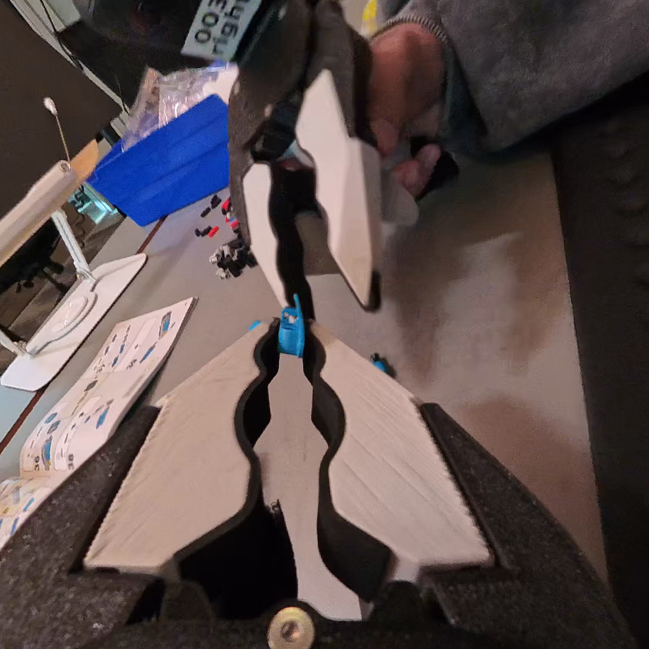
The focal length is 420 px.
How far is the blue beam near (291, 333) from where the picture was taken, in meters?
around 0.125 m

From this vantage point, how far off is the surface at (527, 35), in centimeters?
around 25.3 cm

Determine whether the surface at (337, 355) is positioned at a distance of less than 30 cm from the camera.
yes

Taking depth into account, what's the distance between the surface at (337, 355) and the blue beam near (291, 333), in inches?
around 0.7 in

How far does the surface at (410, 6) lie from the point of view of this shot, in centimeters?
around 27.1 cm

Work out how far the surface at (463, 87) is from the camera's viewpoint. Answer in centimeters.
around 27.4 cm

